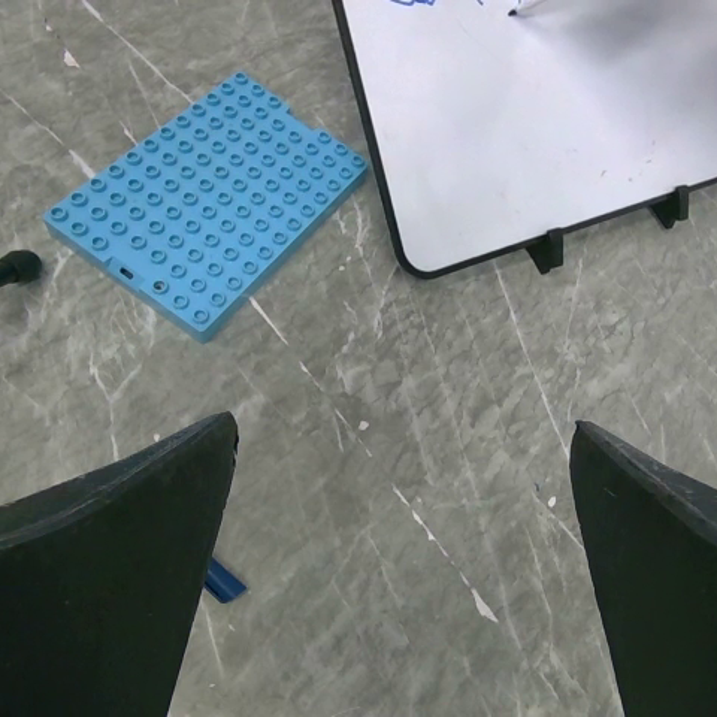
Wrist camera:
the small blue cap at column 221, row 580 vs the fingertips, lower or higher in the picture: lower
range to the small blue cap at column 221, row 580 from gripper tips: 0.23 metres
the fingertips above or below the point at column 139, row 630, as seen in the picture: above
